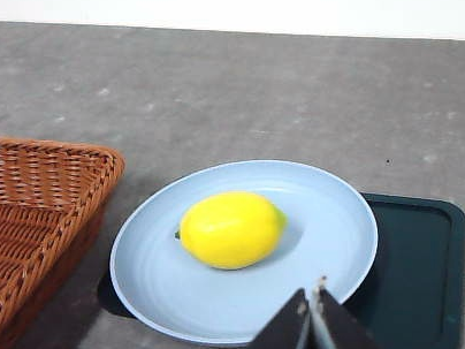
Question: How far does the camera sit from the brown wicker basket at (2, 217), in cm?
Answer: About 46.2 cm

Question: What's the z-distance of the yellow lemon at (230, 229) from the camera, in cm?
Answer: About 36.3 cm

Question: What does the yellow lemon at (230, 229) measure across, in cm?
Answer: About 6.5 cm

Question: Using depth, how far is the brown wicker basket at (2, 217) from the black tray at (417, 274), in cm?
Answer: About 36.2 cm

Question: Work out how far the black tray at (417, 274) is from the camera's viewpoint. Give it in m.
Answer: About 0.389 m

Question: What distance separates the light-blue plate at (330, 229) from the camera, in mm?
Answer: About 419 mm

